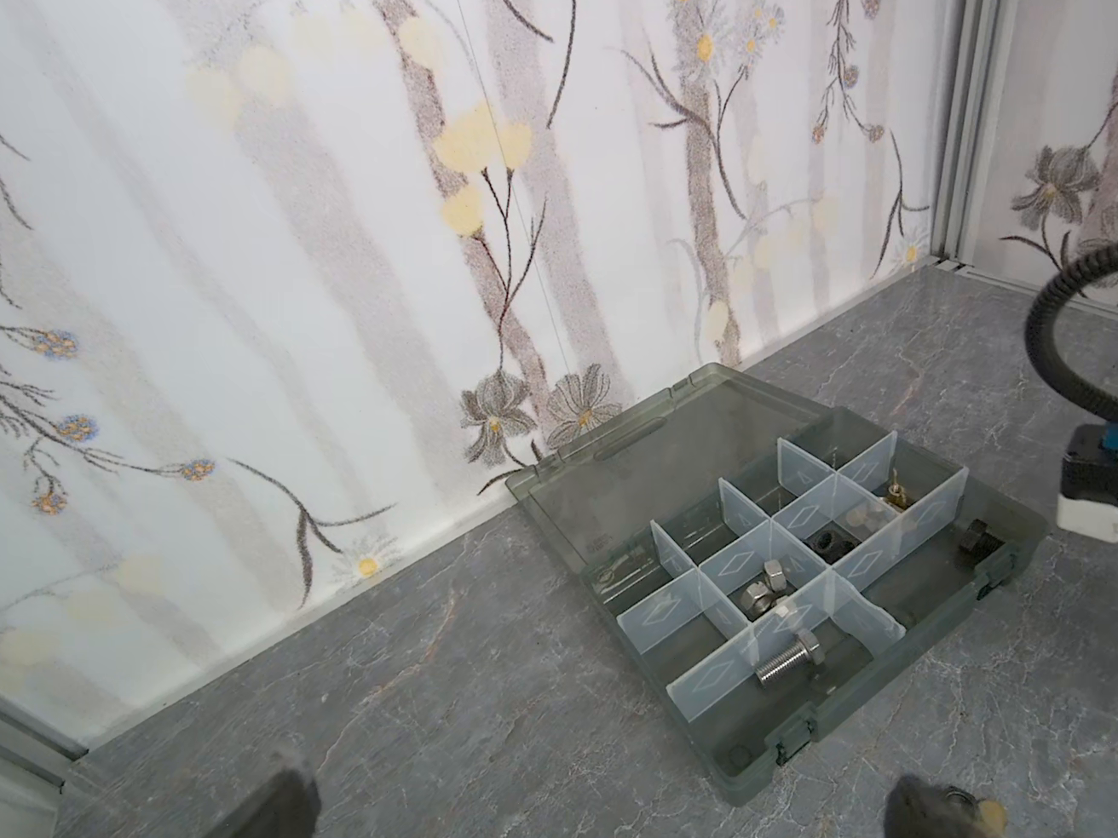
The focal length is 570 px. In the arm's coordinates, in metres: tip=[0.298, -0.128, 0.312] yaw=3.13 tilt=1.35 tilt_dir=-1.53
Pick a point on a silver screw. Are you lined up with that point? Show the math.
Silver screw: at (789, 661)
Going straight down, the gripper lands: below the image
Error right in the image ≈ 0.082 m
Error up in the image ≈ 0.191 m
Image right, in the arm's axes = (cos(yaw), sin(yaw)) = (cos(3.13), sin(3.13)) = (-1.000, 0.012)
Image up, in the arm's axes = (-sin(yaw), cos(yaw)) = (-0.012, -1.000)
Move = error right × image right + error up × image up = 0.082 × (-1.000, 0.012) + 0.191 × (-0.012, -1.000) = (-0.084, -0.190) m
Goal = tip + move = (0.298, -0.128) + (-0.084, -0.190) = (0.214, -0.318) m
Distance to move = √((-0.084)² + (-0.190)²) = 0.208 m
Lined up (within 0.02 m)? 0.208 ≥ 0.02, so no
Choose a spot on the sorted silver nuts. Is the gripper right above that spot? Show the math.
Sorted silver nuts: at (759, 595)
Going straight down, the gripper lands: below the image
Error right in the image ≈ 0.070 m
Error up in the image ≈ 0.229 m
Image right, in the arm's axes = (cos(yaw), sin(yaw)) = (cos(3.13), sin(3.13)) = (-1.000, 0.012)
Image up, in the arm's axes = (-sin(yaw), cos(yaw)) = (-0.012, -1.000)
Move = error right × image right + error up × image up = 0.070 × (-1.000, 0.012) + 0.229 × (-0.012, -1.000) = (-0.073, -0.228) m
Goal = tip + move = (0.298, -0.128) + (-0.073, -0.228) = (0.225, -0.356) m
Distance to move = √((-0.073)² + (-0.228)²) = 0.239 m
Lined up (within 0.02 m)? 0.239 ≥ 0.02, so no
